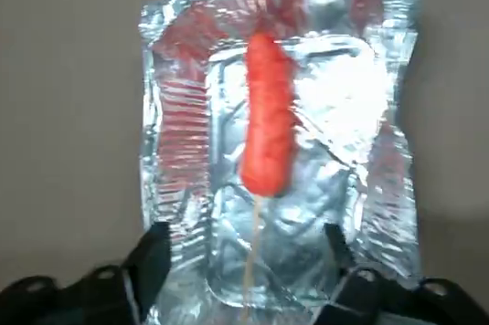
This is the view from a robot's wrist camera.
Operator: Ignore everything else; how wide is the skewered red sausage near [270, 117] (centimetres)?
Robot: about 3cm
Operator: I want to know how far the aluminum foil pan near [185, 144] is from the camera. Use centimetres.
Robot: about 22cm
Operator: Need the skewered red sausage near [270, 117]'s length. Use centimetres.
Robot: about 10cm
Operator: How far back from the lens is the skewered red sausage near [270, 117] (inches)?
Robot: about 9in
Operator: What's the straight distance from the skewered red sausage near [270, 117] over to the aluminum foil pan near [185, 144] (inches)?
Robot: about 2in
